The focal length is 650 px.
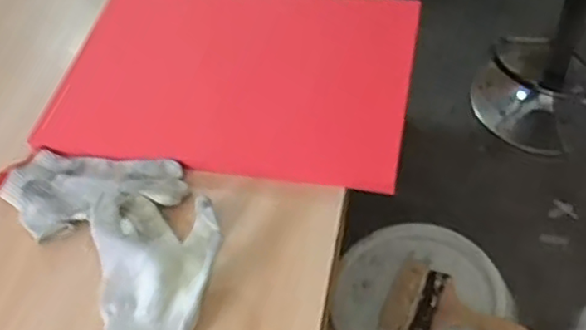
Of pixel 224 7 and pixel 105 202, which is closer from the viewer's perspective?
pixel 105 202

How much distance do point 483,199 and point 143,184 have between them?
3.446ft

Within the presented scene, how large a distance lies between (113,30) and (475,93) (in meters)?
1.18

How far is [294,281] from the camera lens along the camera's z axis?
592mm

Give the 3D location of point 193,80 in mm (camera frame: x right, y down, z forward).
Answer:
(-104, -88, 682)

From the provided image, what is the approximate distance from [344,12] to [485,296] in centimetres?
44.3

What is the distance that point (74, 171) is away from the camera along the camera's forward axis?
2.181 ft

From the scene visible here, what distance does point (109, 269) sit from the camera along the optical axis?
58.3 cm

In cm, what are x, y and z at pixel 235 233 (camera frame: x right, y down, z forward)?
(-5.5, 6.5, 62.1)

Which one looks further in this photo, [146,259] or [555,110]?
[555,110]

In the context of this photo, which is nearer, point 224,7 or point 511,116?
point 224,7

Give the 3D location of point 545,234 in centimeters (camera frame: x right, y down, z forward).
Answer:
(56.8, 15.7, 145.7)

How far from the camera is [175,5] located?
0.71 metres

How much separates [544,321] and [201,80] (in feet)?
3.35

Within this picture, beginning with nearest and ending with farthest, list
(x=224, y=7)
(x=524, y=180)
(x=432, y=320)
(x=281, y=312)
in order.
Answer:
(x=281, y=312)
(x=224, y=7)
(x=432, y=320)
(x=524, y=180)

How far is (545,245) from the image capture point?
1.45 meters

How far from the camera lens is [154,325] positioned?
0.56 metres

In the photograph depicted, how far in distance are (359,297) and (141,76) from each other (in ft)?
1.45

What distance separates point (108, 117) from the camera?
69.7 cm

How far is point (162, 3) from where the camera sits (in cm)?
71.9

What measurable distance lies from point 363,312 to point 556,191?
2.639 feet

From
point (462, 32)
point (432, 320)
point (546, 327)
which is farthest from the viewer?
point (462, 32)

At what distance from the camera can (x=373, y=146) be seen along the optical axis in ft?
2.11
